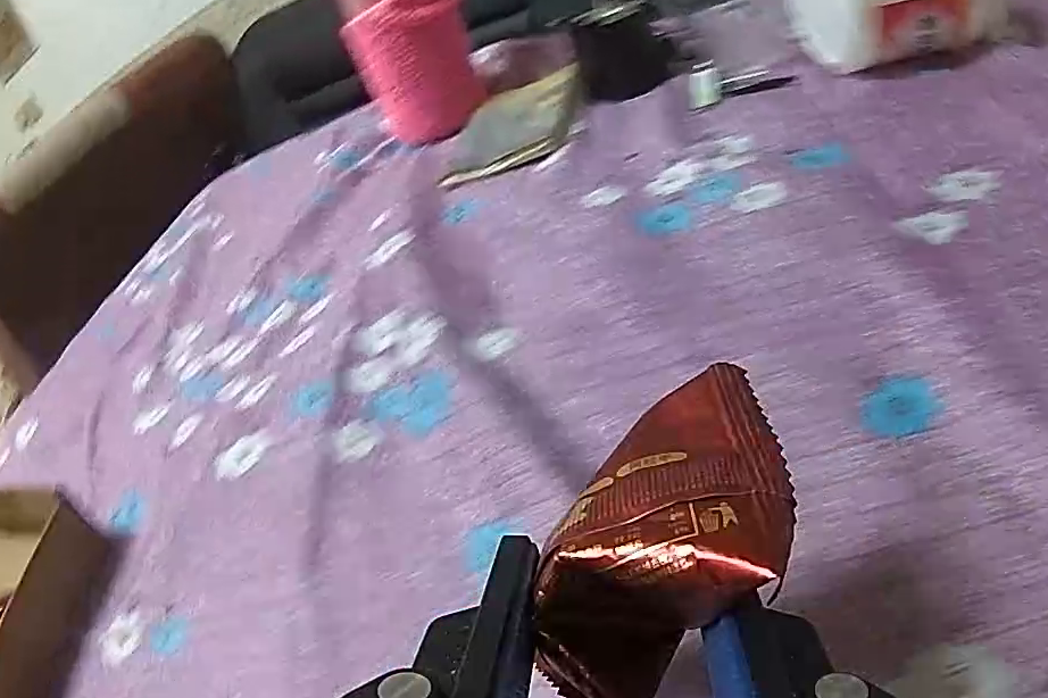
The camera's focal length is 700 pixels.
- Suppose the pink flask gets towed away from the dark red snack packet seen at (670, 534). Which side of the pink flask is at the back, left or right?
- Right
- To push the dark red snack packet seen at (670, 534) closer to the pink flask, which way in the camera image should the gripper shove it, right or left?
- Left
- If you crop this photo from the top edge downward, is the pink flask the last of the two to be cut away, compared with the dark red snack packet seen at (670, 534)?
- No
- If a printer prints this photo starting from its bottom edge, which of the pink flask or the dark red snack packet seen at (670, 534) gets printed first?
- The dark red snack packet
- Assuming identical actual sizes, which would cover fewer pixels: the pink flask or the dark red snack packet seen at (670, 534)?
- The pink flask
